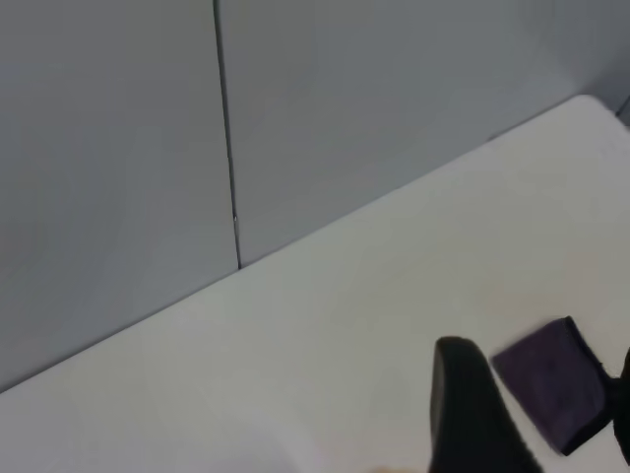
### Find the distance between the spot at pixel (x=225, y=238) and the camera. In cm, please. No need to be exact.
about 65 cm

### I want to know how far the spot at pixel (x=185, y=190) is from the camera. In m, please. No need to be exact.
about 0.54 m

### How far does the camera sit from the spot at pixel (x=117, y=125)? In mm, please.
about 424 mm

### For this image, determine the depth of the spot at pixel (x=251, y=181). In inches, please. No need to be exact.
about 23 in

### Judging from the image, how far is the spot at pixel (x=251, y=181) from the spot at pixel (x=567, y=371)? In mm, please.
about 415 mm

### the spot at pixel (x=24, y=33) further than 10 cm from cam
yep

